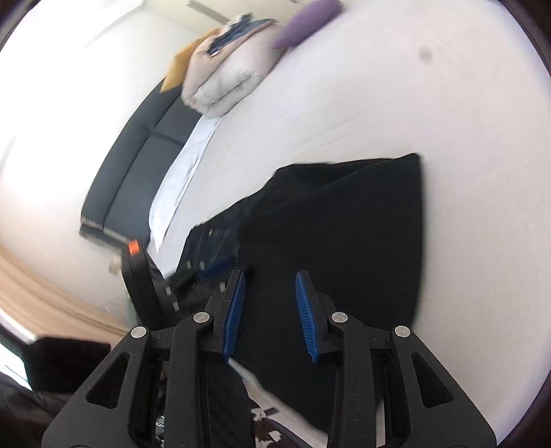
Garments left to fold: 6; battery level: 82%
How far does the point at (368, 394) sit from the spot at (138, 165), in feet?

6.6 feet

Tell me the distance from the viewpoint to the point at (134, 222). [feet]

5.1 feet

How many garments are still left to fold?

6 garments

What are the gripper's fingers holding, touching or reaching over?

black fabric

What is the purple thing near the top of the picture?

It looks like a soft purple cushion or pillow.

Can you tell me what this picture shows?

A robot gripper with blue fingers is over a black garment spread on a broad white surface, with another robot arm at the left and some soft cushions or folded cloths at the far end.

